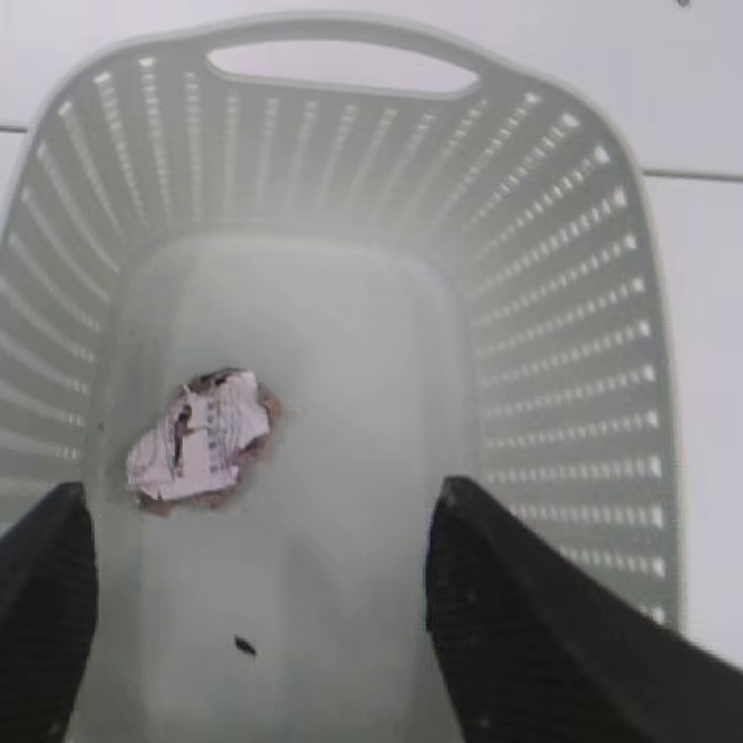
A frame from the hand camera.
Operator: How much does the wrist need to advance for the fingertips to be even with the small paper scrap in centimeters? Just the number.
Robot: 9.6
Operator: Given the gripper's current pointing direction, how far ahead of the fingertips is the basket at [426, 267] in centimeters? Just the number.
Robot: 15.4
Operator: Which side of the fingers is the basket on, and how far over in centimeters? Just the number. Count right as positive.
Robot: +6.2
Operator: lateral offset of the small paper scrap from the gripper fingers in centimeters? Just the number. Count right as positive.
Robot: -1.2
